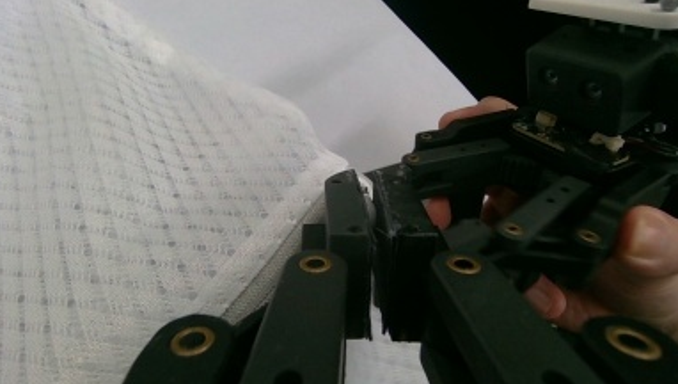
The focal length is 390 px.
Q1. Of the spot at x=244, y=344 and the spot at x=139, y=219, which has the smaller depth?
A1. The spot at x=244, y=344.

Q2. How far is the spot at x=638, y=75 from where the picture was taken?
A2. Roughly 5.4 inches.

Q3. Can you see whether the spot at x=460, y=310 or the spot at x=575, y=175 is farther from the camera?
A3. The spot at x=575, y=175.

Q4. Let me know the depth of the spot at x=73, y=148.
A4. Roughly 5.2 inches.

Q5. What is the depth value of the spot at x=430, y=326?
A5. Roughly 3.0 inches.

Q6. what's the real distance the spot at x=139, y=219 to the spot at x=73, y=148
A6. Roughly 1.5 inches.

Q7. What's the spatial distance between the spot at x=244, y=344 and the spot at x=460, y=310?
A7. Roughly 1.4 inches.

